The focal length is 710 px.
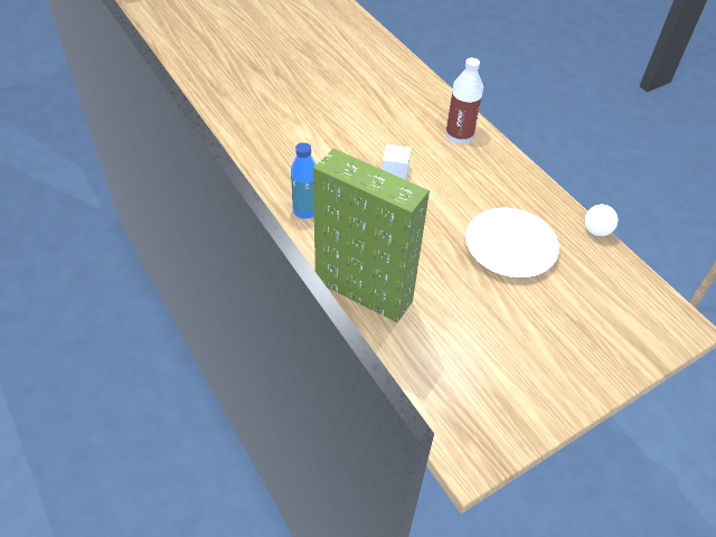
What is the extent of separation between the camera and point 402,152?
153.6 centimetres

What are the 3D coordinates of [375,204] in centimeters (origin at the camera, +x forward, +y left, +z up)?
(111.8, -2.8, 10.2)

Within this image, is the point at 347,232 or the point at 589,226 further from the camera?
the point at 589,226

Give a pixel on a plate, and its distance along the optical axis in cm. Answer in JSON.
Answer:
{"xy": [512, 242], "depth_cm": 144.6}

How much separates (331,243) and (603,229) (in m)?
0.580

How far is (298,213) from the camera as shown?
1466mm

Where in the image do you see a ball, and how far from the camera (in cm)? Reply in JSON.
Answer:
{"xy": [601, 219], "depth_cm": 142.3}

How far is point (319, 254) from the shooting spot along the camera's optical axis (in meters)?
1.297

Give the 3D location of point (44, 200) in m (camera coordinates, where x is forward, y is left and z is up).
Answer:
(2.582, 1.123, 0.243)

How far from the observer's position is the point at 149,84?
119.8cm

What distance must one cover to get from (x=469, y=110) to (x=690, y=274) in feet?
4.409

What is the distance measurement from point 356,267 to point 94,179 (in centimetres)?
173.5

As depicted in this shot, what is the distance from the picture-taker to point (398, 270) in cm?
119.9

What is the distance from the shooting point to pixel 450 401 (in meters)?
1.207

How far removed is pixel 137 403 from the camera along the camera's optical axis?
2.073m

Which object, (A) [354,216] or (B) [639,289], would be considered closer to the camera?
(A) [354,216]

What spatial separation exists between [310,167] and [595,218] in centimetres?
59.0

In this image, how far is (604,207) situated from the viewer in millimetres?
1432

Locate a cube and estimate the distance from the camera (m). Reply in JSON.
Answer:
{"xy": [396, 160], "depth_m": 1.519}

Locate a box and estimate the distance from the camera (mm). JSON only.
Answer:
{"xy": [367, 233], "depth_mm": 1179}
